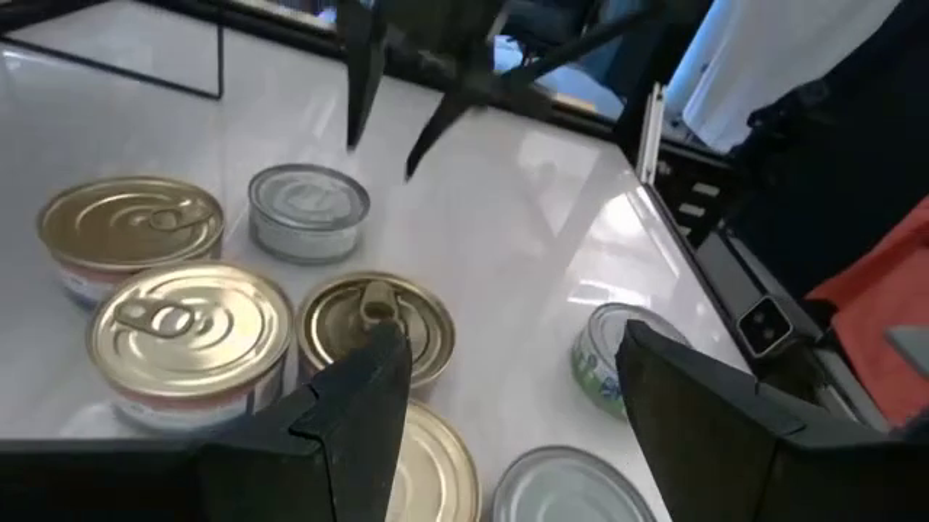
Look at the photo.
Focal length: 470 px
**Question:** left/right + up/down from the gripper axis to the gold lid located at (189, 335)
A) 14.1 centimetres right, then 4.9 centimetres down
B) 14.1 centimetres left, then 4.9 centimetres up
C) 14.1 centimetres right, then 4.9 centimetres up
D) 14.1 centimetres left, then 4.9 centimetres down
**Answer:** D

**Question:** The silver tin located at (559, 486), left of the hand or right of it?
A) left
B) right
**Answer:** B

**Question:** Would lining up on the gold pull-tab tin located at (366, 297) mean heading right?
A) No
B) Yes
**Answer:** A

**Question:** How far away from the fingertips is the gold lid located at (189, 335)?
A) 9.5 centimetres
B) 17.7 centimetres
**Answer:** B

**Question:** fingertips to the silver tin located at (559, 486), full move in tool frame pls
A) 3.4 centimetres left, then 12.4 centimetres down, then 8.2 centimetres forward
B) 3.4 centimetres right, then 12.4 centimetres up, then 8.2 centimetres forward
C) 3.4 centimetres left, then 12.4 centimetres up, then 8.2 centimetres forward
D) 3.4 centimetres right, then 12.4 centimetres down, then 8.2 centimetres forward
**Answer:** D

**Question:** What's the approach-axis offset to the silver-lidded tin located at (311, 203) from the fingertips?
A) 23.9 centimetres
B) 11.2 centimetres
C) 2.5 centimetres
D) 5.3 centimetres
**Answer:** A

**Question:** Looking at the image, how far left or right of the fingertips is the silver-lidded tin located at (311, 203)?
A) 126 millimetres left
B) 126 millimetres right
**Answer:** A

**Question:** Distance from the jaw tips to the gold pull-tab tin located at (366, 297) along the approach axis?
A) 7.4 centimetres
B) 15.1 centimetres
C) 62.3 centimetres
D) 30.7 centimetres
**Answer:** B

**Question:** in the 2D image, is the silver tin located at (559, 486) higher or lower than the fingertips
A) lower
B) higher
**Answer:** A

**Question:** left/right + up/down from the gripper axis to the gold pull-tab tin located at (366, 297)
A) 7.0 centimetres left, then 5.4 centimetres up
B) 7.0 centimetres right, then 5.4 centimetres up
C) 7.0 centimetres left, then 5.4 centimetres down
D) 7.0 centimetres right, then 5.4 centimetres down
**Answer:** C

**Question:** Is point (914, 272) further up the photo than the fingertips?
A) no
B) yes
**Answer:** B

